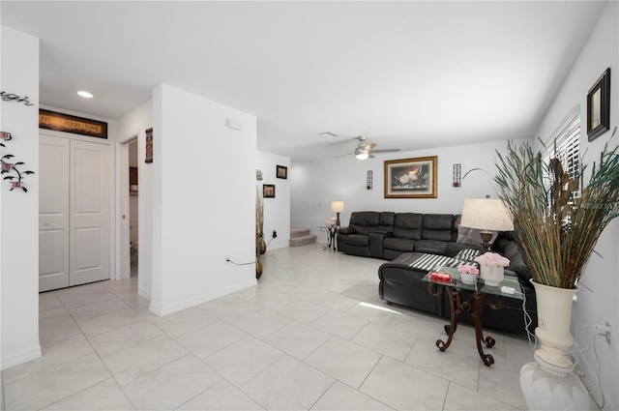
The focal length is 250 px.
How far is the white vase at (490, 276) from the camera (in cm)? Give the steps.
Endpoints: (480, 275), (504, 275)
Physical span ≈ 20.2 cm
Apparent span = 504 − 480 = 24 px
Depth = focal length × physical span ÷ apparent span = 250 × 20.2 ÷ 24 = 210.4 cm
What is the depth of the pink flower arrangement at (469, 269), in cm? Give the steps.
Endpoints: (457, 267), (478, 270)
Physical span ≈ 18.0 cm
Apparent span = √((478 − 457)² + (270 − 267)²) = 21 px
Depth = focal length × physical span ÷ apparent span = 250 × 18.0 ÷ 21 = 214.3 cm
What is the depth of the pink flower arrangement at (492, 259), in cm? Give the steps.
Endpoints: (476, 257), (510, 262)
Physical span ≈ 28.3 cm
Apparent span = √((510 − 476)² + (262 − 257)²) = 34 px
Depth = focal length × physical span ÷ apparent span = 250 × 28.3 ÷ 34 = 208.1 cm
